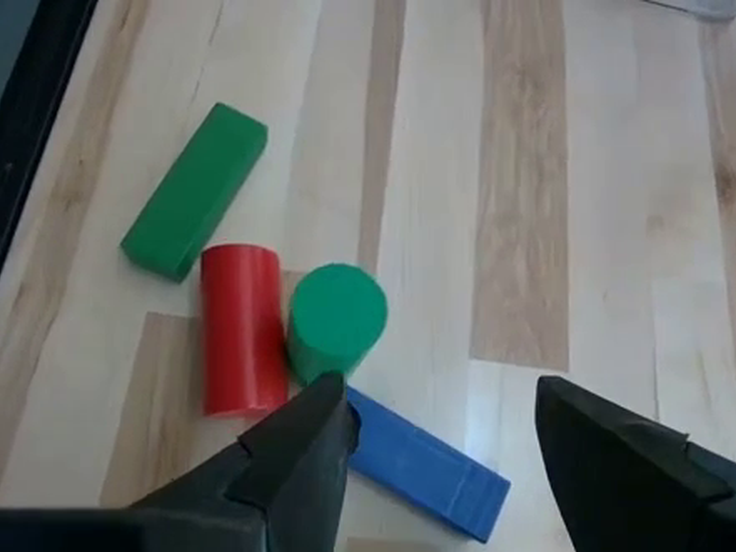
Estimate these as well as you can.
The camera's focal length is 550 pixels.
From the camera's view, the hand is located, with respect to the green bar near (196, 189), on the right.
In this shot, the vertical image direction of the green bar near (196, 189) with respect to the blue bar near (421, 464) is up.
The blue bar near (421, 464) sits, compared with the red cylinder near (241, 326), to the right in the photo.
Horizontal side of the fingertips where the upright green cylinder near (337, 317) appears: left
The blue bar near (421, 464) is the target; the vertical direction the red cylinder near (241, 326) needs to travel in the image is down.
Considering only the image's vertical axis, the way the blue bar near (421, 464) lies from the upright green cylinder near (337, 317) is down.
